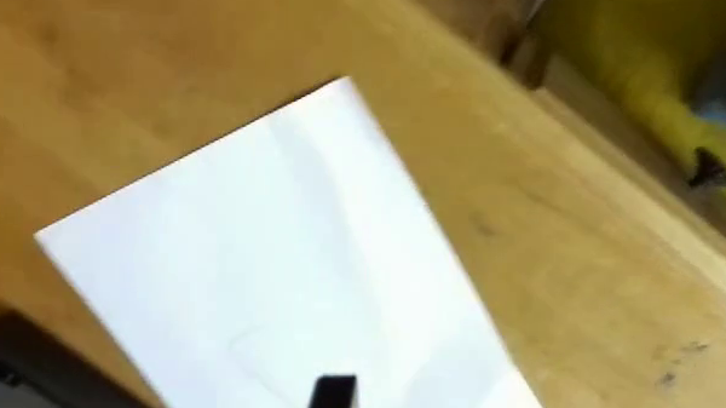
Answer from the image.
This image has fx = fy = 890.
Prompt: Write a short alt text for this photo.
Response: A blurry, tilted view of a blank white sheet lying on a wooden surface.

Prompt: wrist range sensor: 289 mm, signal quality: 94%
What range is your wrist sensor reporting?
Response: My wrist range sensor is reporting 289 mm.

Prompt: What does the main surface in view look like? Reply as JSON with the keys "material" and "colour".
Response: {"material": "wood", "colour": "yellowish brown"}

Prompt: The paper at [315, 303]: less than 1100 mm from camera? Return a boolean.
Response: true

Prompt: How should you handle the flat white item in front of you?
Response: Slide it gently to a free edge and pinch it lightly there, so that it doesn't crease or tear.

